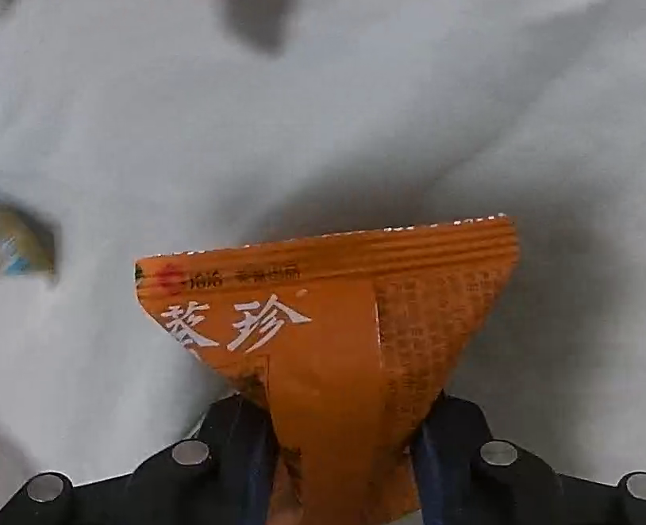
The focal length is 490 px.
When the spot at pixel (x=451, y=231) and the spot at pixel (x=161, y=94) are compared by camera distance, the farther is the spot at pixel (x=161, y=94).
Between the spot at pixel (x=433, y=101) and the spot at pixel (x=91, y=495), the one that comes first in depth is the spot at pixel (x=91, y=495).
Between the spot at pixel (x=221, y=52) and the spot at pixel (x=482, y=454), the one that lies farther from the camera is the spot at pixel (x=221, y=52).
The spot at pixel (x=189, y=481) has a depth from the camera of 7.4 centimeters.
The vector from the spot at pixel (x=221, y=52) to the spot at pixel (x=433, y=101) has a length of 5.8 centimeters.
